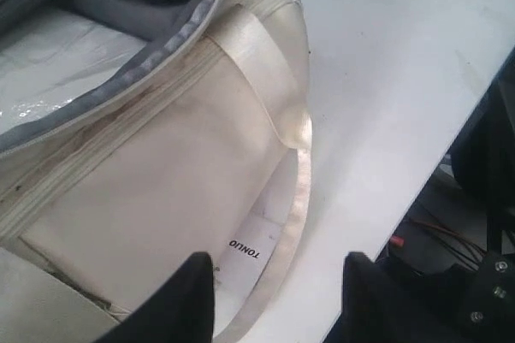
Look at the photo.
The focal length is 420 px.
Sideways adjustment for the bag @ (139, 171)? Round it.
left by 3 in
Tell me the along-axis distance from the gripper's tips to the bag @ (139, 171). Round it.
5 in
